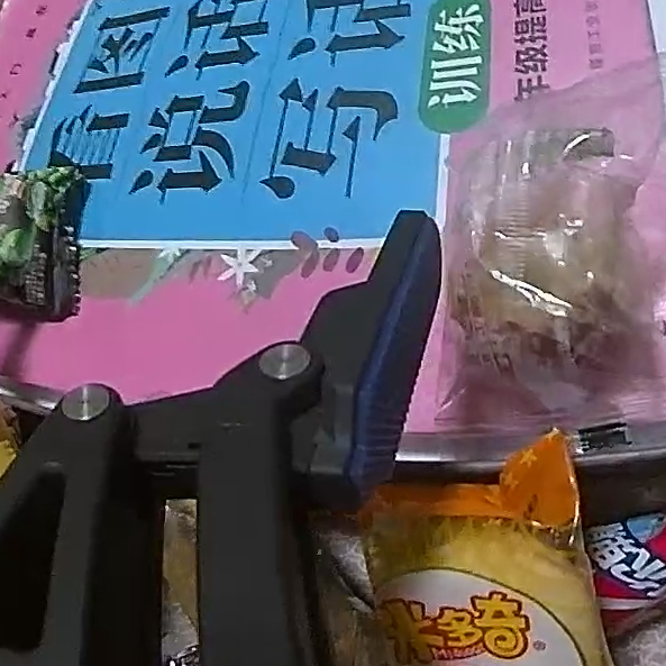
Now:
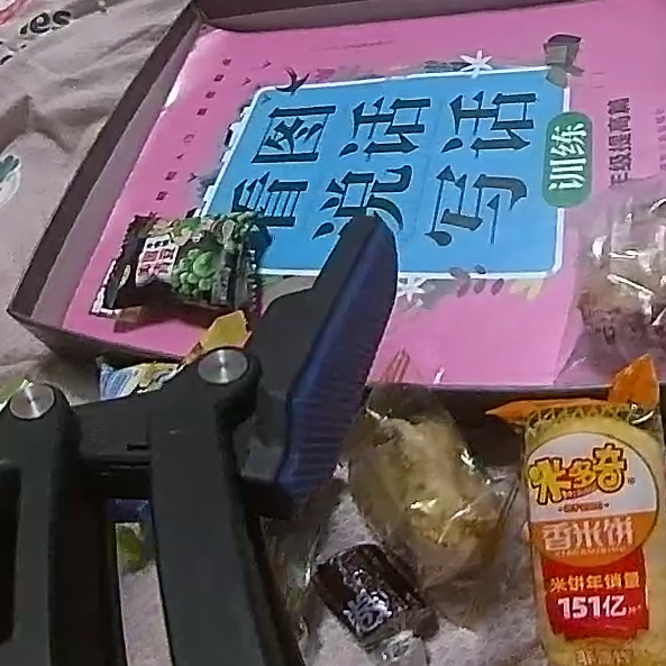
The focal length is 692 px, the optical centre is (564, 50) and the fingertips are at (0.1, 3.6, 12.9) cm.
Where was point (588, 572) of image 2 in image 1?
out of view
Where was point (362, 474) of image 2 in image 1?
[172, 560]
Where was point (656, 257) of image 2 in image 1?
[574, 240]
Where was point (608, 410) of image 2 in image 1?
[497, 521]
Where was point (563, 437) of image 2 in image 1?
[423, 573]
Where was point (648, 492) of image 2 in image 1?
[568, 662]
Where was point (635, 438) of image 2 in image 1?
[539, 580]
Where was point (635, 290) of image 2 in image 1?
[538, 299]
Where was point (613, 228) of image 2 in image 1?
[502, 186]
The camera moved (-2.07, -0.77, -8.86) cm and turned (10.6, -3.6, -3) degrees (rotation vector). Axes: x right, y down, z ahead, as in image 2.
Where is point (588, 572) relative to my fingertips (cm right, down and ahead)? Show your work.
In image 1: out of view, so can't triangulate
Depth ≈ 13.3 cm
Right of the camera ≈ 0.6 cm
Down from the camera ≈ 12.7 cm
Offset = (right, down, depth) - fingertips = (0.6, 12.7, 13.3) - (0.1, 3.6, 12.9) = (0.5, 9.1, 0.4) cm
Between the fingers? no
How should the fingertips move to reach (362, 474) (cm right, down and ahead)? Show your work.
In image 1: (172, 560)
Lens distortion: too large to triangulate
Depth ≈ 16.3 cm
Right of the camera ≈ -5.7 cm
Down from the camera ≈ 12.0 cm
Offset = (right, down, depth) - fingertips = (-5.7, 12.0, 16.3) - (0.1, 3.6, 12.9) = (-5.8, 8.4, 3.4) cm
Between the fingers? no
